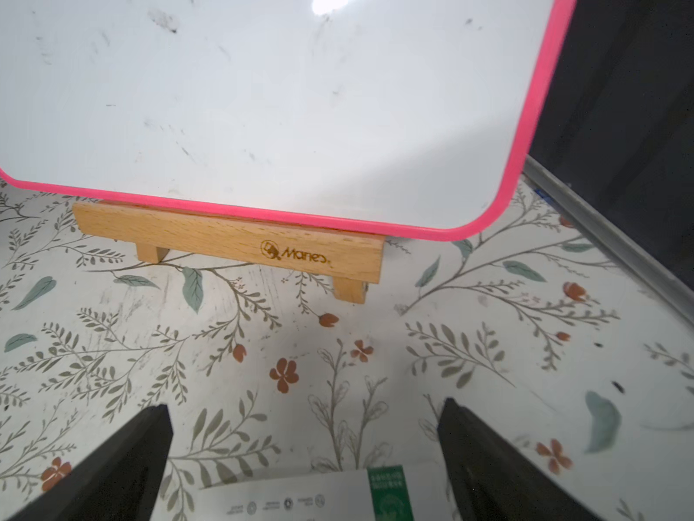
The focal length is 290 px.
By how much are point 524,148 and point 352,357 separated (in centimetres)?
12.7

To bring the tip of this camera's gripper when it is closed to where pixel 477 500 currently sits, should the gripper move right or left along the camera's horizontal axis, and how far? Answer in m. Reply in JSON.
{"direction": "right", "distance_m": 0.050}

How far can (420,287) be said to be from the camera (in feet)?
0.662

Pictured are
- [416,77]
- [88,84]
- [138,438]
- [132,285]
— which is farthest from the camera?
[132,285]

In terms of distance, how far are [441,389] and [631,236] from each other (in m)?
0.221

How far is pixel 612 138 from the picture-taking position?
26.5cm

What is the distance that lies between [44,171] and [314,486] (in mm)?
265

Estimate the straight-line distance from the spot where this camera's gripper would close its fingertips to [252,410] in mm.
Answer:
79

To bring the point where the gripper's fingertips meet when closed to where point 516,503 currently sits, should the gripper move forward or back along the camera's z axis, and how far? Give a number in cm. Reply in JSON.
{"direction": "back", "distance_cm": 1.9}

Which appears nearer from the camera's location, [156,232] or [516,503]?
[516,503]

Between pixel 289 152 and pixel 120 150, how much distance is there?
115 mm

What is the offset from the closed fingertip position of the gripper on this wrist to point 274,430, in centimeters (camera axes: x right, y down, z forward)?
(-2.7, 3.5, 5.7)

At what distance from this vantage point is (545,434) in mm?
155

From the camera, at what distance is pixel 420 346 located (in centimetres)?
17.9

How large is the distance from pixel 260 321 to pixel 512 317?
155mm

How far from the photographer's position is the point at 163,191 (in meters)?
0.173

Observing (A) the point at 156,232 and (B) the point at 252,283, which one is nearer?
(A) the point at 156,232

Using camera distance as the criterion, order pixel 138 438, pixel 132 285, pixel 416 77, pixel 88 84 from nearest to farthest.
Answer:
pixel 138 438, pixel 416 77, pixel 88 84, pixel 132 285

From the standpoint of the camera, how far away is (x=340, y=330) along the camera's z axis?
0.604 feet

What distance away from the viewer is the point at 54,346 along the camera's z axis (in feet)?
0.574

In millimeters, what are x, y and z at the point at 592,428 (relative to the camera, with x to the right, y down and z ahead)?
(115, 74, 157)

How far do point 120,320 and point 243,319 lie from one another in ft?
0.295

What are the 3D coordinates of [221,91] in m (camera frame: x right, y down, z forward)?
(-0.065, -0.081, 0.141)

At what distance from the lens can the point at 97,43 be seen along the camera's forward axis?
140 mm

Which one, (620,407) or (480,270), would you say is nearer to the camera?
(620,407)

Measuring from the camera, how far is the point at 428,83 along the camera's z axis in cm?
12.7

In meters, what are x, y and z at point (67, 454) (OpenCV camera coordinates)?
(-0.153, 0.100, 0.142)
